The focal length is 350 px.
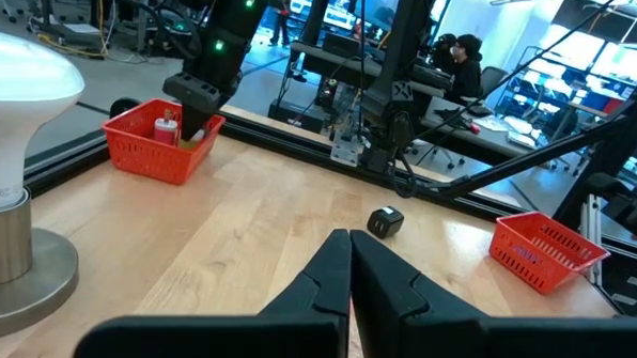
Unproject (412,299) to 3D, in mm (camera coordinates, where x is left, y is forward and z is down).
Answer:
(-17, 64, 22)

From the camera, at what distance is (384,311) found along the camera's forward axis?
6.8cm

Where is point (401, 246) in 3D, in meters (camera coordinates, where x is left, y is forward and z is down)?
(-0.112, 0.468, 0.091)

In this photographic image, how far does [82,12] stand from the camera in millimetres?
4242

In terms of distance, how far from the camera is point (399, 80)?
575mm

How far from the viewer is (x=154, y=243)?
336mm

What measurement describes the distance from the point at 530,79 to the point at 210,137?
443.0 cm

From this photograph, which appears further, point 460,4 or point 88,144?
point 460,4

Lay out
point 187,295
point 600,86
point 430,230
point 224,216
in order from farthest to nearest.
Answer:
point 600,86
point 430,230
point 224,216
point 187,295

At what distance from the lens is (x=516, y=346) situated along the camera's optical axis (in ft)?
0.118

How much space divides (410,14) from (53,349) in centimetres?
56.0

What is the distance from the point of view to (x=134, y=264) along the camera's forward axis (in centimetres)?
30.5

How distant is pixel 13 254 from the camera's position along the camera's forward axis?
23.0cm

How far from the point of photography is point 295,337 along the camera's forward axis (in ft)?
0.117

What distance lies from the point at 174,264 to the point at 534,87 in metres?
4.528

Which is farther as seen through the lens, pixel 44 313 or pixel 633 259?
pixel 633 259

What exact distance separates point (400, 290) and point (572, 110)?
467.1 cm

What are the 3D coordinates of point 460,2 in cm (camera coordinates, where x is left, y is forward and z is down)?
(-166.1, 405.7, -207.2)

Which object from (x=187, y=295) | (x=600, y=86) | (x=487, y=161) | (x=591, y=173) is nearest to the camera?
(x=187, y=295)

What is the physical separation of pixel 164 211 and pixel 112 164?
0.106 meters

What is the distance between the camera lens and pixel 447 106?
105.8 centimetres

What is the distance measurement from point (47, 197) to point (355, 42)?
863 mm
